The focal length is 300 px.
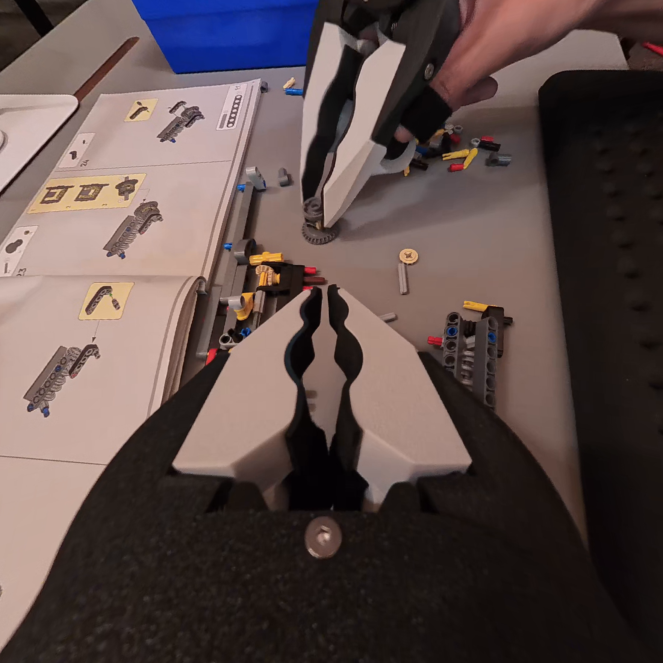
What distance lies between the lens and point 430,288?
20.3 cm

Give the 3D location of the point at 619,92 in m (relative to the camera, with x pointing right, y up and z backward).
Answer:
(0.228, 0.189, -0.239)

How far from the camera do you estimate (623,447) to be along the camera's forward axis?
138mm

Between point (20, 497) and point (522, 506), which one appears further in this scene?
point (20, 497)

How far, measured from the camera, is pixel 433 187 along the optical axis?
242mm

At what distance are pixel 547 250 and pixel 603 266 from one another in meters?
0.037

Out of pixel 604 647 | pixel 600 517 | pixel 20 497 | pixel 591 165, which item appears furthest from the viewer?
pixel 591 165

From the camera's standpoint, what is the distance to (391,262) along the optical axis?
21.5 cm

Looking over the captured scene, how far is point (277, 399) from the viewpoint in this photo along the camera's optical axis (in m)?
0.080

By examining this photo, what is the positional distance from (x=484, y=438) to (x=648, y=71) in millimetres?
372

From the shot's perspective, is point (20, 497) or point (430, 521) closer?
point (430, 521)

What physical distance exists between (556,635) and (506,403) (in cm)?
14.3

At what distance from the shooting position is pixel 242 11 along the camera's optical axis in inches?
11.72

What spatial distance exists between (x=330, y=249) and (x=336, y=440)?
0.134m

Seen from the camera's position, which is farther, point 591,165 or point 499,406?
point 591,165

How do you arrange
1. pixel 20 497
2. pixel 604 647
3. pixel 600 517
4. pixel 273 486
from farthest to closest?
1. pixel 20 497
2. pixel 600 517
3. pixel 273 486
4. pixel 604 647

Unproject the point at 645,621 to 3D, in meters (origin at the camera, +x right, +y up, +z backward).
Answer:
(0.116, -0.107, -0.115)

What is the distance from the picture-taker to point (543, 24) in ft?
0.480

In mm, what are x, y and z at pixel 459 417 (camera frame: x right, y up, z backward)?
(32, -21, -76)

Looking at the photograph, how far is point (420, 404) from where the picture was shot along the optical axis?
0.261ft

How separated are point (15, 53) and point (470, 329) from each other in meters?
3.479

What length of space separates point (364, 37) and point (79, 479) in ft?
0.976

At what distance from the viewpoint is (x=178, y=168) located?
0.276 metres
